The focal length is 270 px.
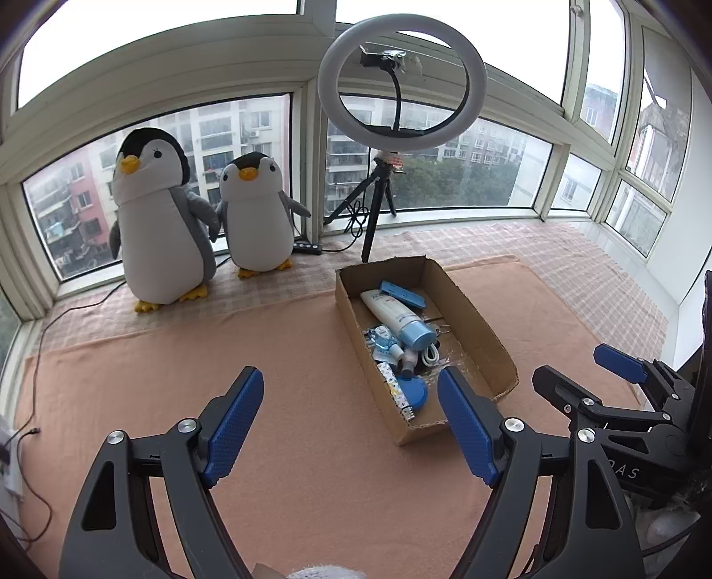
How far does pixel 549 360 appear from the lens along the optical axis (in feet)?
1.198

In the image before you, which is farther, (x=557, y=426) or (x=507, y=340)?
(x=507, y=340)

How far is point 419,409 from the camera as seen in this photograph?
11.98 inches

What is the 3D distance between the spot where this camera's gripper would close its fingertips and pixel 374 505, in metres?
0.205

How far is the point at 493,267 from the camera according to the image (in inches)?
21.53

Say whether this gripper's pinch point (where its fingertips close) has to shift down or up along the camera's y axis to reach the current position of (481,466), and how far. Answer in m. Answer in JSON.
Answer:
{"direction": "down", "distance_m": 0.018}

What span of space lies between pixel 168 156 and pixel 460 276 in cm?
56.0

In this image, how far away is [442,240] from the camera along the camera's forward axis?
0.607m

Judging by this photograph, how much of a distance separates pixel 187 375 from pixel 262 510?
20.3 cm

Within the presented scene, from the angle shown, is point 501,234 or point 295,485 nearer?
point 295,485

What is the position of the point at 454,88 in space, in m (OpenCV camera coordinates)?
(0.199, -0.399, 0.387)

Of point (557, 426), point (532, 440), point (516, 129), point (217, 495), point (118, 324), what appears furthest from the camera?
point (516, 129)

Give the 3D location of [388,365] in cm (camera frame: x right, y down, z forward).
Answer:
(4.5, 8.2, 31.9)

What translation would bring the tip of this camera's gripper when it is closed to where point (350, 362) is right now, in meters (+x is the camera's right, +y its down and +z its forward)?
(0.000, 0.052, 0.226)

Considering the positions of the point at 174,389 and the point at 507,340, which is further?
the point at 507,340

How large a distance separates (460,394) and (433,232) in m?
0.595

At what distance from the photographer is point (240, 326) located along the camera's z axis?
386mm

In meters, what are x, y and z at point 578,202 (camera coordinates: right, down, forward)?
(0.981, -0.405, 0.828)

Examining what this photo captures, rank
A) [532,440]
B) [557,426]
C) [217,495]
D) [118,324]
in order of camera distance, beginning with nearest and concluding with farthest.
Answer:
[532,440] < [217,495] < [557,426] < [118,324]

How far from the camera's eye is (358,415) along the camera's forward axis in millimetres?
302

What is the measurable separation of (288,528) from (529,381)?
37.5 cm

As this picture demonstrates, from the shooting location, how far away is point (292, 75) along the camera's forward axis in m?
0.316

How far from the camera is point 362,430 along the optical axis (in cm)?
28.9

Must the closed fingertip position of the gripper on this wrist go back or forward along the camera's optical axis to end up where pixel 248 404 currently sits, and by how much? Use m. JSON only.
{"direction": "back", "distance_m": 0.036}

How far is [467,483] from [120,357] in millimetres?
514

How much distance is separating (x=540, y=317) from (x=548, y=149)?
23.22 inches

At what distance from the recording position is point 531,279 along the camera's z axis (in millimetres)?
526
